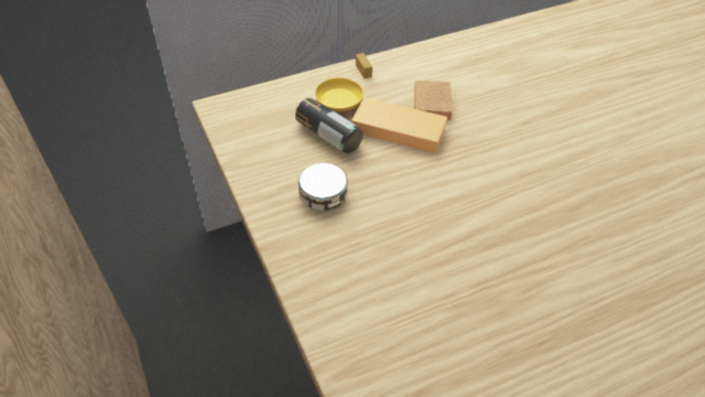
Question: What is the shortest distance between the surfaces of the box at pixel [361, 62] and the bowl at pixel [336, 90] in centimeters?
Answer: About 4.3 centimetres.

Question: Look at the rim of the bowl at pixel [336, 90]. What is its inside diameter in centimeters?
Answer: About 9.4 centimetres.

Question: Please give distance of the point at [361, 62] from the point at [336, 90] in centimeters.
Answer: About 8.9 centimetres.

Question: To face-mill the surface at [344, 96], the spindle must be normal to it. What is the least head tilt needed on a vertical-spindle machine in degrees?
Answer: About 0°.

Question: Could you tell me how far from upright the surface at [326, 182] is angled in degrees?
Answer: About 90°.

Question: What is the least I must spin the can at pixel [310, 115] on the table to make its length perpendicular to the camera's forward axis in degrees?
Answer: About 43°.

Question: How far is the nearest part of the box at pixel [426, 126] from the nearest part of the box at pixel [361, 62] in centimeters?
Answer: About 9.3 centimetres.

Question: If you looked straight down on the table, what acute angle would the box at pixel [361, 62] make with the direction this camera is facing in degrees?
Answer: About 22°.

